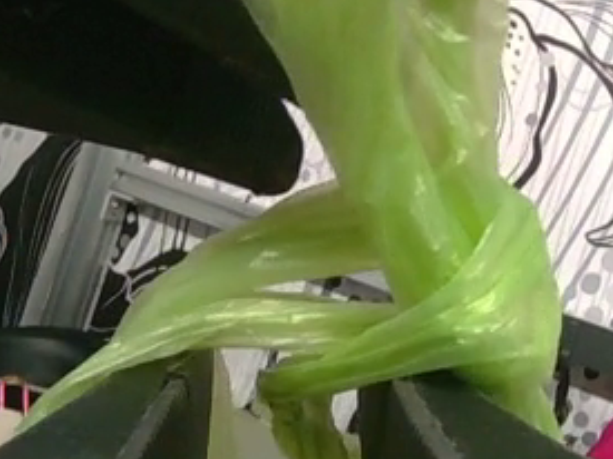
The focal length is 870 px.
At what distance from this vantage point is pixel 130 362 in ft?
0.39

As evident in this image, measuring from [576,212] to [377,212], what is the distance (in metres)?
0.56

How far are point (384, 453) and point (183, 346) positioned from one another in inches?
1.47

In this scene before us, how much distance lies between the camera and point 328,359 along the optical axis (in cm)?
11.9

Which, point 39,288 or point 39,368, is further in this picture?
point 39,288

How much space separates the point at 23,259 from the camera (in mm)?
809

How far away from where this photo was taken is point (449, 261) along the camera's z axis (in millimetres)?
115

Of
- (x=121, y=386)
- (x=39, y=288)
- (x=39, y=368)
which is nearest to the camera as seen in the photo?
(x=121, y=386)

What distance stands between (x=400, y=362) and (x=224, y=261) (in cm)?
3.7

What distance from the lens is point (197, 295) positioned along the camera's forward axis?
0.434 feet

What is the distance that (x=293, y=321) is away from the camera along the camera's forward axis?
0.12 m

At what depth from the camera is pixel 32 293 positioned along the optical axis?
830 mm

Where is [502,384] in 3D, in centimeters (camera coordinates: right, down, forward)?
(2.5, 2.0, 11.2)

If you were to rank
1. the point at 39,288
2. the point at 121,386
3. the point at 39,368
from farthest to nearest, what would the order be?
1. the point at 39,288
2. the point at 39,368
3. the point at 121,386

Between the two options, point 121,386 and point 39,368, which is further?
point 39,368

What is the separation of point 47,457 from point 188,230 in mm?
716

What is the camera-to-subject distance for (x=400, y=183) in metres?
0.11

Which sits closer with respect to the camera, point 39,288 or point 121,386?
point 121,386

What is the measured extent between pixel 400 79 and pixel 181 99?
0.140 ft

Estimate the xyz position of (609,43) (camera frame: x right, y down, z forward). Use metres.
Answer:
(0.222, -0.137, 0.639)

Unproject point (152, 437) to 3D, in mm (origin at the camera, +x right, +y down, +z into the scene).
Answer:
(-16, 21, 89)

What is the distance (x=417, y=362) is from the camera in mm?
111
